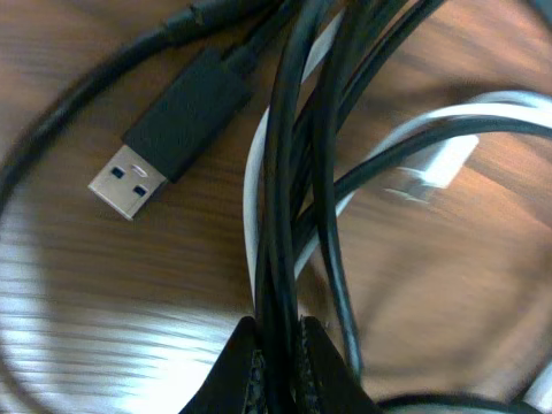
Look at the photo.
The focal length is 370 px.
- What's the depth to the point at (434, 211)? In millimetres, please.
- About 116 millimetres.
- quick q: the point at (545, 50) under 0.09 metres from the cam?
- No
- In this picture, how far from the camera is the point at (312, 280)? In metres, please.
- I'd estimate 0.107 metres.
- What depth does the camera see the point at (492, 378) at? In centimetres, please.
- I'd say 14.6 centimetres.
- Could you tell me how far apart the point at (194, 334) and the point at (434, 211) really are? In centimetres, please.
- Straight line: 8.0 centimetres.
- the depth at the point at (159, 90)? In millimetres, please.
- Around 85 millimetres.
